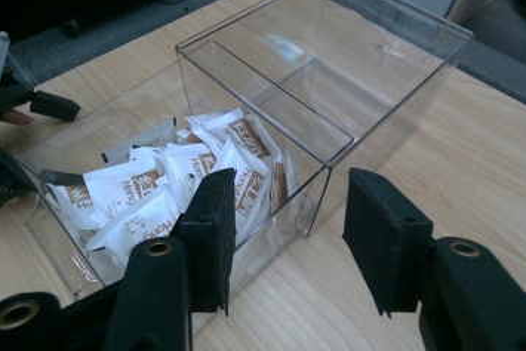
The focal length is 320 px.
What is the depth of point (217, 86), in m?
0.243
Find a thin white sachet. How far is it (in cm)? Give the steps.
Location: (120, 184)
Opposite edges: (93, 200), (157, 178)
Span in pixels = √((157 − 93)² + (200 − 178)²) = 68 px
Physical span ≈ 4.5 cm
Distance from the camera = focal length × physical span / span in pixels = 320 × 4.5 / 68 = 21.2 cm
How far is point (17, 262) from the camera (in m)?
0.265
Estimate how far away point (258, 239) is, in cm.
20.9
